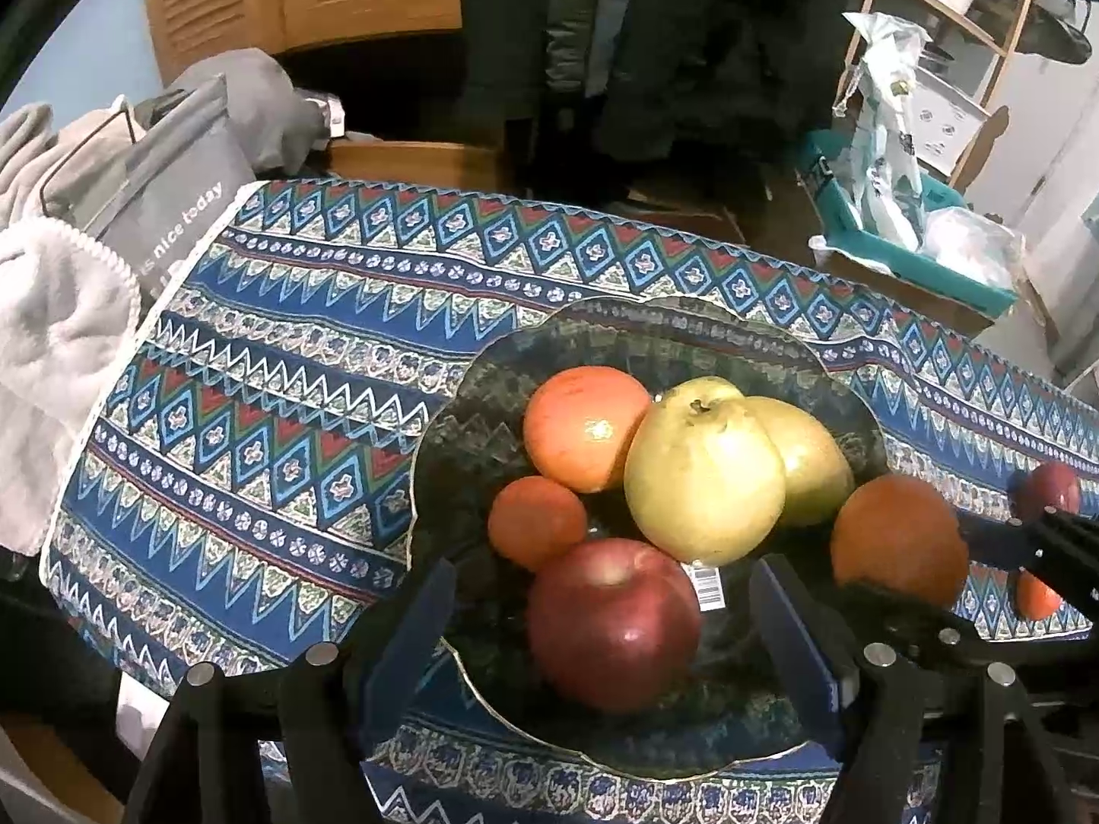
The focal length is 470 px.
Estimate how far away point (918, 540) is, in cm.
13.4
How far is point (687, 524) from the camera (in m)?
0.170
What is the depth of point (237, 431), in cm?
23.1
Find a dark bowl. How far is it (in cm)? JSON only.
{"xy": [731, 712], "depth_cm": 19.2}
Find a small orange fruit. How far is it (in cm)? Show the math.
Position in the image: (536, 520)
Edges: (494, 546), (573, 493)
Apparent size = sqrt((573 - 494)^2 + (546 - 493)^2) = 95 px
Actual size ≈ 4.3 cm
Depth = focal length * actual size / apparent size = 470 * 4.3 / 95 = 21.3 cm
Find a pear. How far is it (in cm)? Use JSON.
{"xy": [706, 468], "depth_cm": 16.3}
